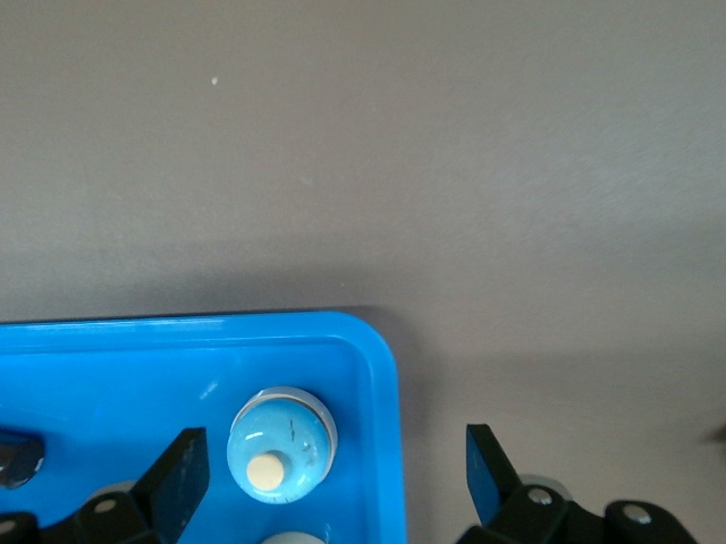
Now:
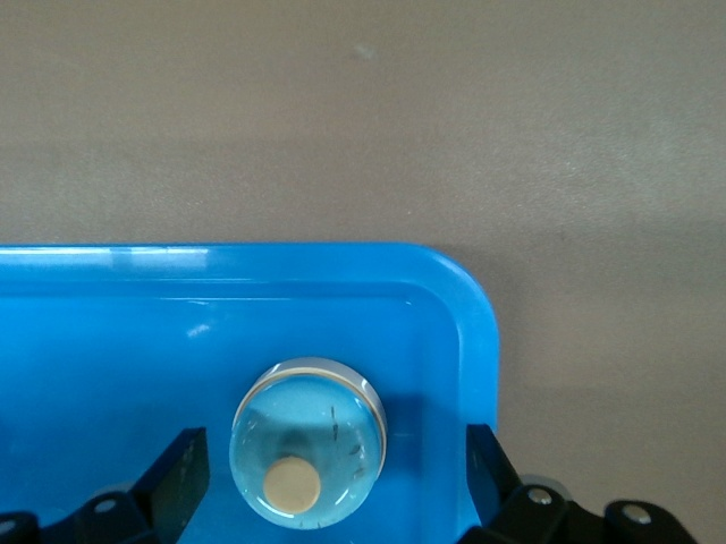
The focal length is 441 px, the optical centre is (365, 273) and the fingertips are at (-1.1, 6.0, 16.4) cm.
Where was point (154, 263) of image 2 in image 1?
[170, 329]
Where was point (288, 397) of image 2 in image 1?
[264, 414]
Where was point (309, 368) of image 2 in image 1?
[278, 394]
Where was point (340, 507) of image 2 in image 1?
[301, 486]
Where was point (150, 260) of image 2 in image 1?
[168, 327]
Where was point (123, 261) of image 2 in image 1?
[151, 331]
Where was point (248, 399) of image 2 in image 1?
[240, 417]
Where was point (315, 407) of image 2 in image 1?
[281, 420]
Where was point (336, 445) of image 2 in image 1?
[293, 445]
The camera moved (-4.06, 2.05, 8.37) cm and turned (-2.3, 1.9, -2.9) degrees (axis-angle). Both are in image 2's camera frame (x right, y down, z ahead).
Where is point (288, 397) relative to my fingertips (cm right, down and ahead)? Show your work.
In image 1: (264, 414)
Lens distortion: small
Without the rotation = (264, 414) rotated by (2.3, -1.9, 2.9) degrees = (243, 390)
Disparity in x = 243 − 288 = -45 px
Pixels from centre = 243 − 365 = -122 px
Depth = (focal length × move right − pixels from centre × move ahead) / disparity = (441 × (-4.06) − (-122) × 8.37) / (-45) = (-1790.46 − (-1021.14)) / (-45) = -769.32 / (-45) = 17.1 cm
Right of the camera = (x − centre x) × depth / focal length = (288 − 365) × 17.1 / 441 = -3.0 cm
Down from the camera = (y − centre y) × depth / focal length = (397 − 273) × 17.1 / 441 = 4.8 cm
Offset = (right, down, depth) − fingertips = (-3.0, 4.8, 17.1) − (-1.1, 6.0, 16.4) = (-1.9, -1.2, 0.7) cm
Between the fingers? maybe
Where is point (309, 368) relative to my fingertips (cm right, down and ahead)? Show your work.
In image 1: (278, 394)
Lens distortion: small
Without the rotation = (278, 394) rotated by (2.3, -1.9, 2.9) degrees = (258, 371)
Disparity in x = 258 − 309 = -51 px
Pixels from centre = 258 − 365 = -107 px
Depth = (focal length × move right − pixels from centre × move ahead) / disparity = (441 × (-4.06) − (-107) × 8.37) / (-51) = (-1790.46 − (-895.59)) / (-51) = -894.87 / (-51) = 17.5 cm
Right of the camera = (x − centre x) × depth / focal length = (309 − 365) × 17.5 / 441 = -2.2 cm
Down from the camera = (y − centre y) × depth / focal length = (368 − 273) × 17.5 / 441 = 3.8 cm
Offset = (right, down, depth) − fingertips = (-2.2, 3.8, 17.5) − (-1.1, 6.0, 16.4) = (-1.1, -2.2, 1.1) cm
Between the fingers? no
